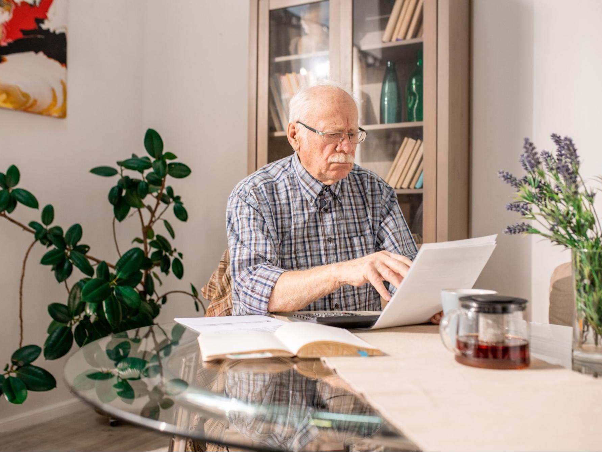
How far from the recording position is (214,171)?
9.98 ft

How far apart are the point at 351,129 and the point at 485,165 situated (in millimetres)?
860

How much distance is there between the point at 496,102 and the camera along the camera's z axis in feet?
7.70

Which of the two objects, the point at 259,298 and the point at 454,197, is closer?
the point at 259,298

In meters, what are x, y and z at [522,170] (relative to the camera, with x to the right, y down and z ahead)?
(0.90, -0.23, 2.30)

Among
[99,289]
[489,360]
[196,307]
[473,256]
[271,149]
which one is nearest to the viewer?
[489,360]

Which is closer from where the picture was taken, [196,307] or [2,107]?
[2,107]

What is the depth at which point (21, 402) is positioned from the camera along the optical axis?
78.3 inches

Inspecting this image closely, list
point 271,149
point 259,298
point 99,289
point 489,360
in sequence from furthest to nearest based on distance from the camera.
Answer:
point 271,149 → point 99,289 → point 259,298 → point 489,360

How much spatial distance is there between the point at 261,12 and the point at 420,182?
3.46 feet

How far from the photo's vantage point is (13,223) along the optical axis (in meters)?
2.49

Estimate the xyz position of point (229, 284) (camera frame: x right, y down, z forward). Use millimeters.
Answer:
(-247, 202, 1940)

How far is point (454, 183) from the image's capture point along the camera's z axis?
2.19 m

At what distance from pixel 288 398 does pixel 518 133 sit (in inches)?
76.6

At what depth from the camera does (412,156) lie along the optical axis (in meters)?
2.23

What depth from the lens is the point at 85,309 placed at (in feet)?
7.14

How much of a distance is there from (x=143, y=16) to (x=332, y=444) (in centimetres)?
314

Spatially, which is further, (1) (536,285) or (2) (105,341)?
(1) (536,285)

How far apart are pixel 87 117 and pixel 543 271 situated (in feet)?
7.44

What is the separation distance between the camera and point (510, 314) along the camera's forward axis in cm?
78

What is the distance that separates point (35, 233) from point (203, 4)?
1.56m

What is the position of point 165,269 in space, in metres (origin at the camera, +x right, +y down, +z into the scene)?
(-0.64, 0.21, 2.64)

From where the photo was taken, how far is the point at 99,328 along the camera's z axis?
89.9 inches
